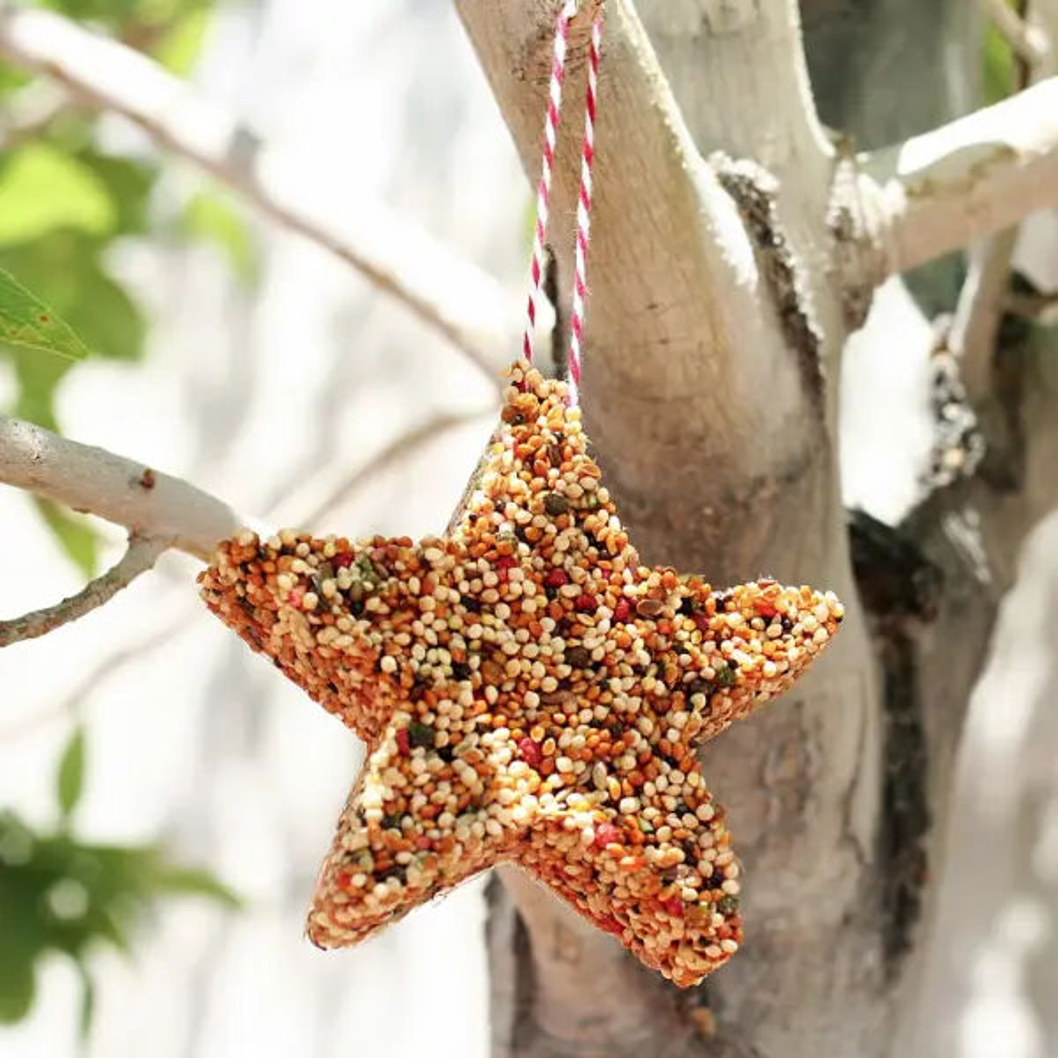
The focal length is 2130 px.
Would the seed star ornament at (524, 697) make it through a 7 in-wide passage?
yes
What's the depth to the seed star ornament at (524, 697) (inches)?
11.8 in
